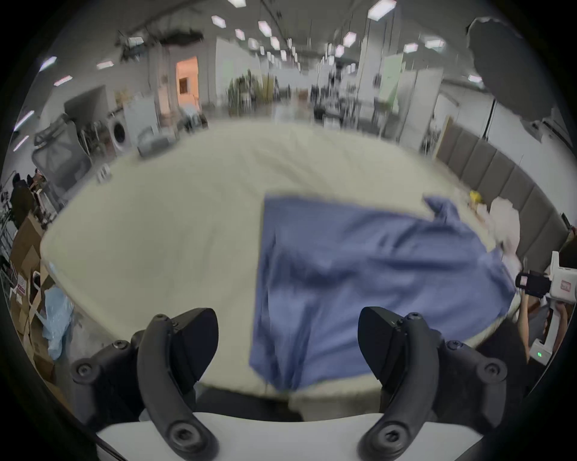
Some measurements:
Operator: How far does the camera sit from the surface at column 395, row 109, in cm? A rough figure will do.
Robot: Relative to the camera, the surface at column 395, row 109 sits at a depth of 252 centimetres.
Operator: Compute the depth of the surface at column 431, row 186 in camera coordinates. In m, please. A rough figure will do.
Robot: Measured from the camera, the surface at column 431, row 186 is 0.51 metres away.
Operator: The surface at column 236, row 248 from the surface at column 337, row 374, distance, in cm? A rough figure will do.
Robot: distance from the surface at column 236, row 248 to the surface at column 337, row 374 is roughly 21 centimetres
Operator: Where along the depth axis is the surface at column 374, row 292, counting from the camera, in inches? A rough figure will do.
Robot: Looking through the camera, the surface at column 374, row 292 is about 8 inches away.
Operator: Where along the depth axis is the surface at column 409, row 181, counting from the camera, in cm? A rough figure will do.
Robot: The distance from the camera to the surface at column 409, row 181 is 49 centimetres.
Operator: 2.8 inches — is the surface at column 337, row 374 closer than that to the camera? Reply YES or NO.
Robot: NO
